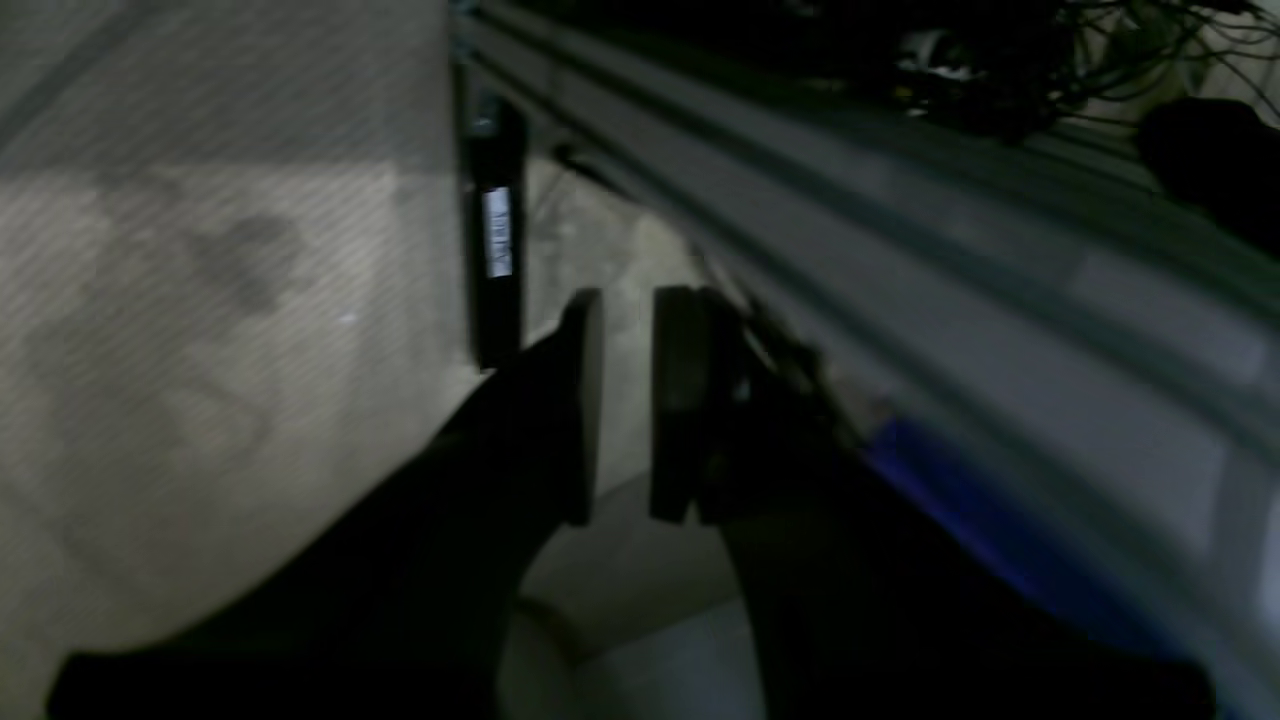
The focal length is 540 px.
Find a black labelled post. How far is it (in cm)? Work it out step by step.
Pixel: (497, 240)
Endpoints: (462, 218), (523, 215)
Span in pixels = √((523 − 462)² + (218 − 215)²) = 61 px
True span ≈ 6.1 cm
Depth = focal length × true span ÷ span in pixels = 540 × 6.1 ÷ 61 = 54.0 cm
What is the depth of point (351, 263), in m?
0.56
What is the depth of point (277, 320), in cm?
56.0
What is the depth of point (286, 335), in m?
0.57
